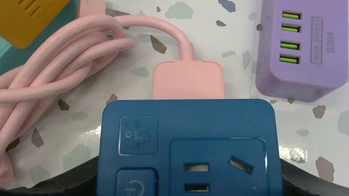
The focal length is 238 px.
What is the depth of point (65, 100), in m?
0.17
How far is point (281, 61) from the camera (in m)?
0.14
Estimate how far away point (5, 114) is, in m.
0.13
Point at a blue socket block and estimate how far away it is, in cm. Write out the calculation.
Location: (187, 175)
Endpoints: (98, 176), (281, 176)
Size in the image = 281 - 98 = 183 px
True size ≈ 6.3 cm
Distance = focal length × true size / size in the image = 238 × 6.3 / 183 = 8.2 cm
